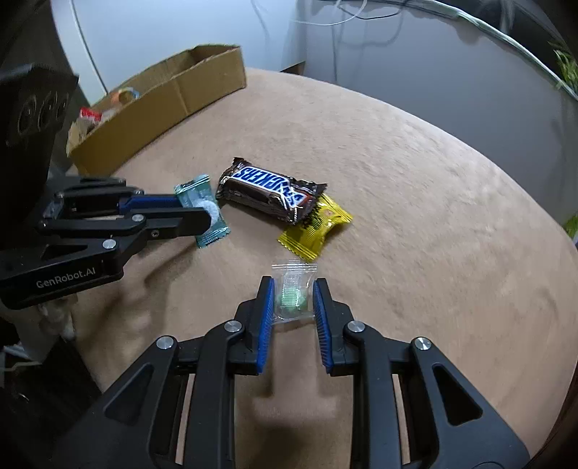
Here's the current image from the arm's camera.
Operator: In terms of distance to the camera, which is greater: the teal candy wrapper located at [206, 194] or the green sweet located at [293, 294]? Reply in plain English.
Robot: Looks like the teal candy wrapper.
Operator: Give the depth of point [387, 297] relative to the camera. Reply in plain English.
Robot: Looks like 4.8 inches.
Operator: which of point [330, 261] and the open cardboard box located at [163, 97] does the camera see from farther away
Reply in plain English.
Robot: The farther one is the open cardboard box located at [163, 97].
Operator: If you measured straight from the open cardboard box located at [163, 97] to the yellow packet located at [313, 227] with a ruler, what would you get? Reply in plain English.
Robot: roughly 8.8 inches
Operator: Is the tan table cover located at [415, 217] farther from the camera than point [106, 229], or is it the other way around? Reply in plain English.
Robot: The more distant is the tan table cover located at [415, 217].
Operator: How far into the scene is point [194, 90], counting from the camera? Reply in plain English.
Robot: Maybe 8.4 inches.
